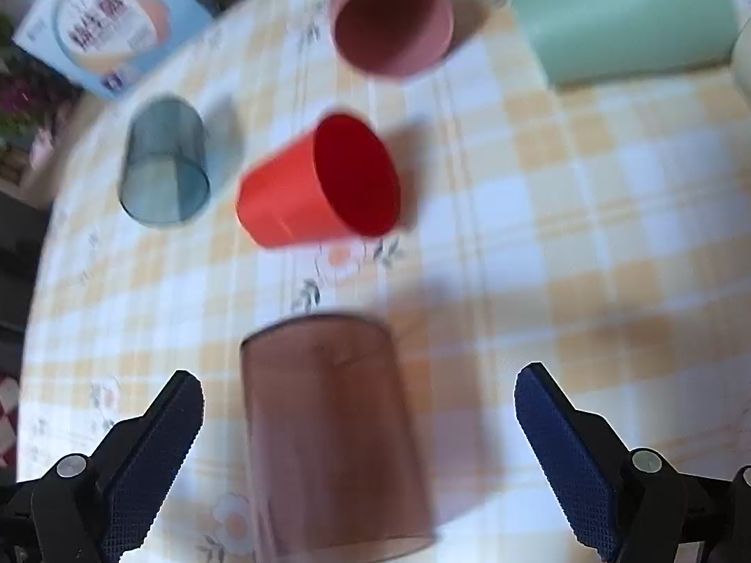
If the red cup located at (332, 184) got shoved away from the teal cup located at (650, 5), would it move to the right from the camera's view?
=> No.
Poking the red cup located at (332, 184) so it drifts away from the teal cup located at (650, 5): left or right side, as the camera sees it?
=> Right.
